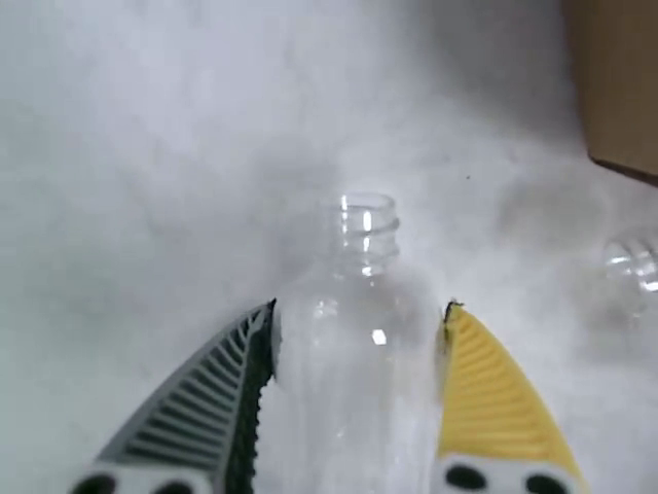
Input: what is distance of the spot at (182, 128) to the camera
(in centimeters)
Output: Roughly 12.3cm from the viewpoint.
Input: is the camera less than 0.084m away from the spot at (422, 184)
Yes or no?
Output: No.
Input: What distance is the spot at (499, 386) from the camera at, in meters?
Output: Depth: 0.095m.
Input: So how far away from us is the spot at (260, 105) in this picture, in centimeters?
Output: 12.0cm from the camera.
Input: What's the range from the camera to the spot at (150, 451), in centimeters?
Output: I'd say 7.8cm.
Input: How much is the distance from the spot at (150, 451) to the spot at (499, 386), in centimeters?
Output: approx 6.7cm
